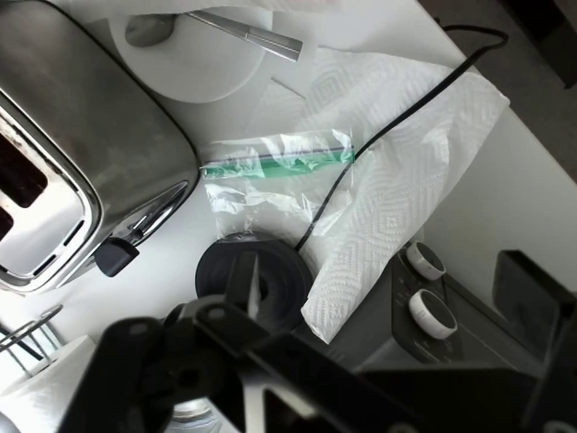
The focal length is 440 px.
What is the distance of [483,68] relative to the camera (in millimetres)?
1151

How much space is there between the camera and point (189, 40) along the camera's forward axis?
18.29 inches

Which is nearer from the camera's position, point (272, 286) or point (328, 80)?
point (328, 80)

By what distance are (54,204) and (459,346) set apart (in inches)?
13.91

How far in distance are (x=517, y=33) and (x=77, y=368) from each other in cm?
119.6

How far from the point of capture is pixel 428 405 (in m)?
0.085

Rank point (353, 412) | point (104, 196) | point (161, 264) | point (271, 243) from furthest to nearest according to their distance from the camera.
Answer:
point (161, 264), point (271, 243), point (104, 196), point (353, 412)

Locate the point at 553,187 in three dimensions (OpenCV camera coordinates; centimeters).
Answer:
(28.2, -3.0, 46.7)

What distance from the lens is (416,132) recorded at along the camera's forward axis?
0.452 meters

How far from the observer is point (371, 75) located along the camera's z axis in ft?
1.456

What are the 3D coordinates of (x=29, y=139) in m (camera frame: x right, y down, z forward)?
(-0.191, -0.057, 0.328)

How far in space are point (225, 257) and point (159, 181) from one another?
0.145 metres

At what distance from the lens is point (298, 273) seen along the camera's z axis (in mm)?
521

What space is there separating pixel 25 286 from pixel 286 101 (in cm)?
30.1

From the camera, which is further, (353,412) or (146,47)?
(146,47)

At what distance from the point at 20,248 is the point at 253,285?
12.12 inches

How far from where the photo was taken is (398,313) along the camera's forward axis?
1.158ft

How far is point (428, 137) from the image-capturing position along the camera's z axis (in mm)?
434

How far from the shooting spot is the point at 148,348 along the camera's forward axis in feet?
0.332

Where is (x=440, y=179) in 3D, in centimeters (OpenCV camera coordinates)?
(14.2, -3.5, 41.1)

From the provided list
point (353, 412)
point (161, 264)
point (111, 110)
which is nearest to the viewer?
point (353, 412)

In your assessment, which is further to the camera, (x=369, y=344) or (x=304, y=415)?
(x=369, y=344)

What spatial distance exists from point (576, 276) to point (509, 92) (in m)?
0.817
